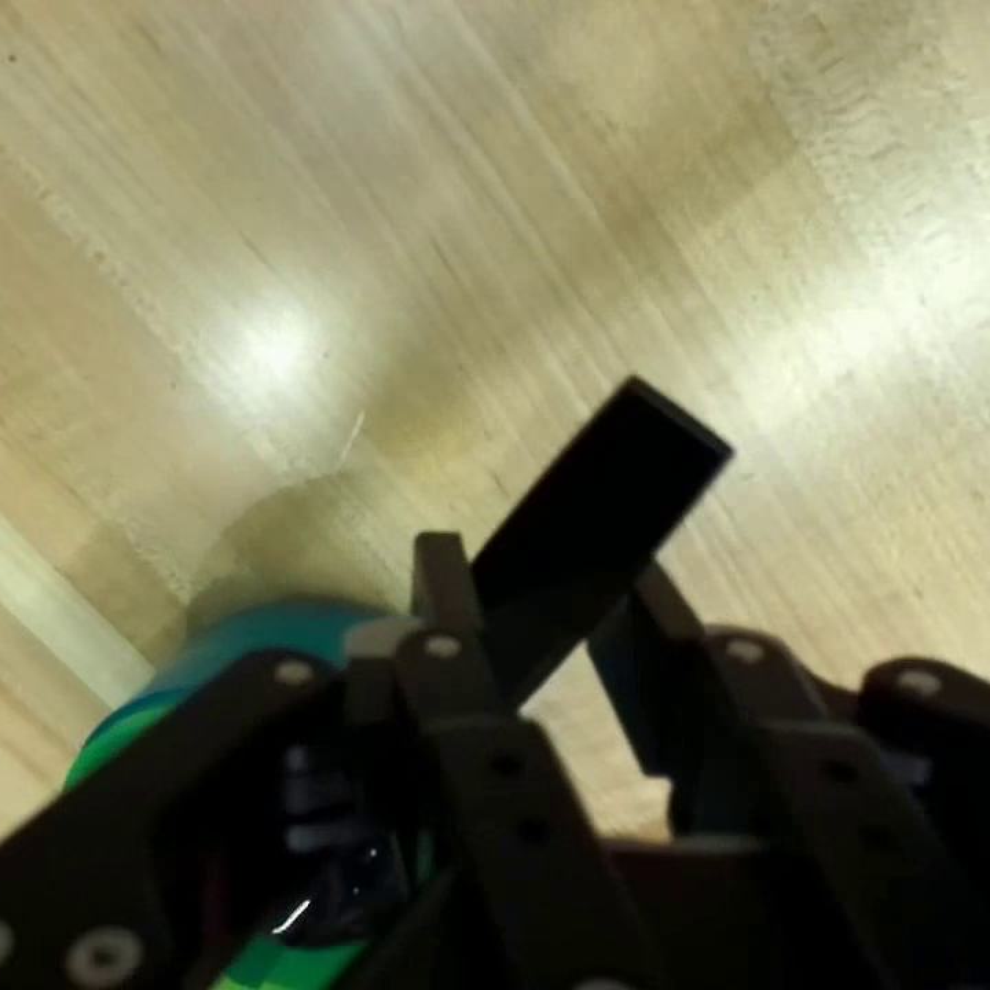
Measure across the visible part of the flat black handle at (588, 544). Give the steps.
Actual size ≈ 2.0 cm
Endpoints: (526, 493), (631, 580)
Apparent size = √((631 − 526)² + (580 − 493)²) = 136 px
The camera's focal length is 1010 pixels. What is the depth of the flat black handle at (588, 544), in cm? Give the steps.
Depth = focal length × actual size ÷ apparent size = 1010 × 2.0 ÷ 136 = 14.9 cm
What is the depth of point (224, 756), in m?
0.10
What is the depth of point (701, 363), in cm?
20.7
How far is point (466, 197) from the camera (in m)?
0.20
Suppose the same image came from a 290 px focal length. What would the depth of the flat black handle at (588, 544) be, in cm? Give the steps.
Depth = focal length × actual size ÷ apparent size = 290 × 2.0 ÷ 136 = 4.3 cm
